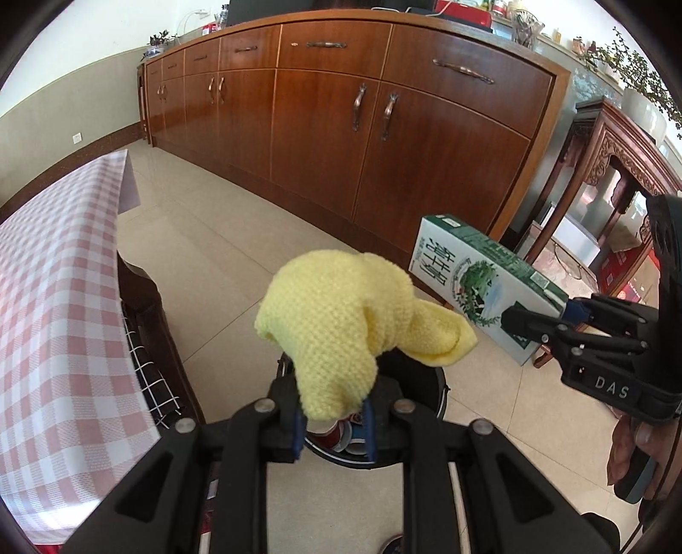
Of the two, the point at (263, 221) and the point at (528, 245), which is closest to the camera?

For the point at (263, 221) versus the point at (528, 245), closer to the camera is the point at (528, 245).

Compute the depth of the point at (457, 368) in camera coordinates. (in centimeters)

The estimated depth of the point at (457, 368) from the camera is 64.0 centimetres.

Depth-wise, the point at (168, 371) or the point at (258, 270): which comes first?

Of the point at (168, 371) and the point at (258, 270), the camera is closer to the point at (168, 371).

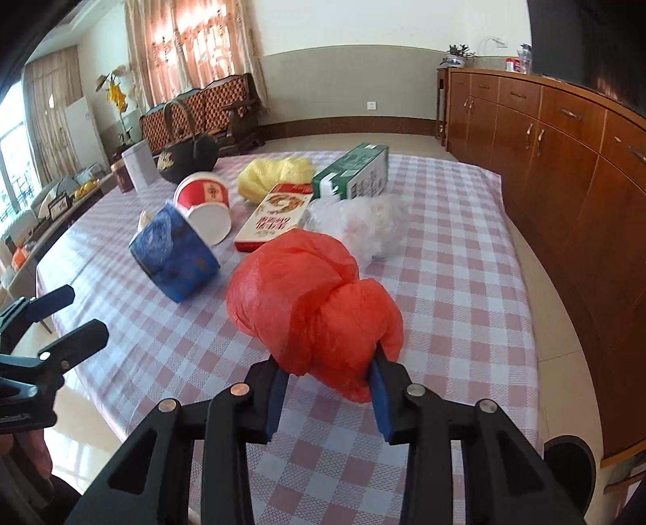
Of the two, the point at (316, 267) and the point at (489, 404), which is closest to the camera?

For the point at (316, 267) versus the point at (489, 404), closer to the camera is the point at (489, 404).

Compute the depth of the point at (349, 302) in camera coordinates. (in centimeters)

The estimated depth of the point at (349, 302) from the camera is 10.3 centimetres.

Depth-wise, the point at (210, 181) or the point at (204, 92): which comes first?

Of the point at (210, 181) and the point at (204, 92), the camera is closer to the point at (210, 181).

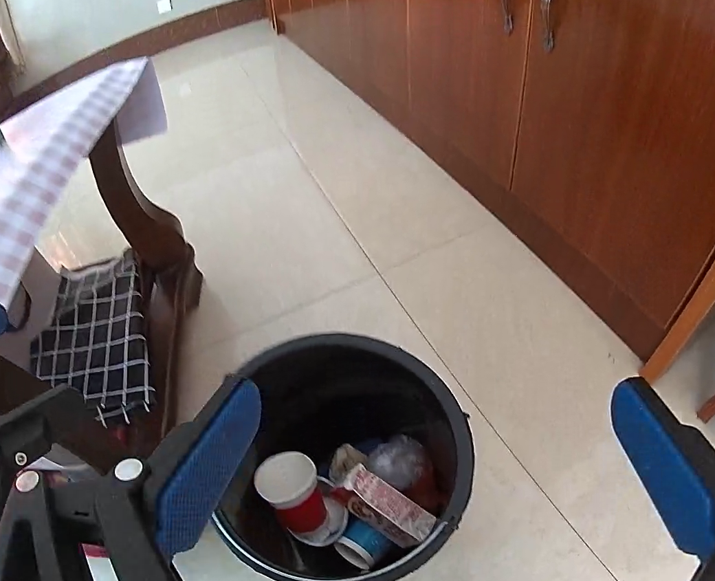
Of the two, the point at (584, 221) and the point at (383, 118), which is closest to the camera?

For the point at (584, 221) versus the point at (383, 118), closer to the camera is the point at (584, 221).

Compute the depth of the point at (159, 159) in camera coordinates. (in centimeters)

The estimated depth of the point at (159, 159) from the camera is 122.2 centimetres.

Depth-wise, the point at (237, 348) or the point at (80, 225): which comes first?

Of the point at (237, 348) and the point at (80, 225), the camera is closer to the point at (237, 348).

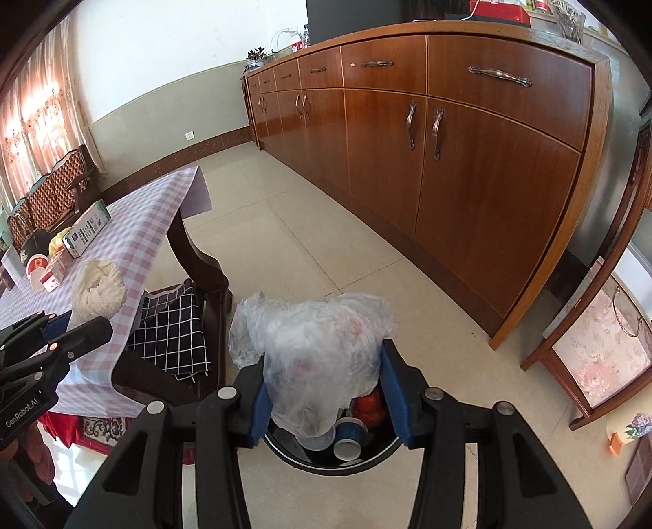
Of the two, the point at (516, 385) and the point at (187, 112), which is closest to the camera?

For the point at (516, 385) versus the point at (187, 112), closer to the camera is the point at (516, 385).

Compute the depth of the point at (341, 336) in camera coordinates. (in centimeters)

The estimated depth of the point at (341, 336) from the camera is 9.5 centimetres.

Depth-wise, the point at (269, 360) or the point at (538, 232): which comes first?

Of the point at (269, 360) and the point at (538, 232), the camera is closer to the point at (269, 360).

